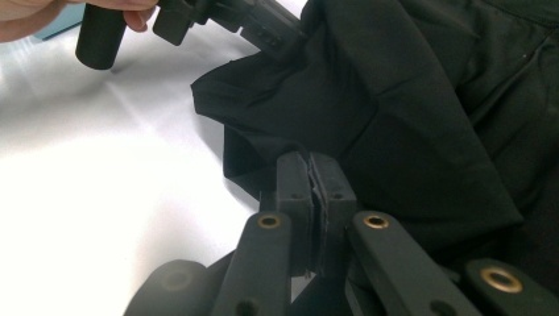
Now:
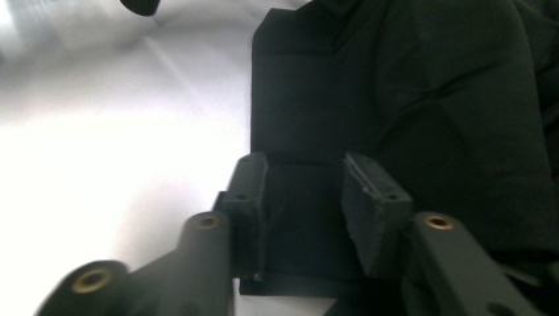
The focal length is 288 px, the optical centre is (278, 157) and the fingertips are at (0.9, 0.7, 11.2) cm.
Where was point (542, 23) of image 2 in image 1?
[468, 36]
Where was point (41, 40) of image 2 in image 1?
[13, 88]
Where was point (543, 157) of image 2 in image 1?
[482, 147]
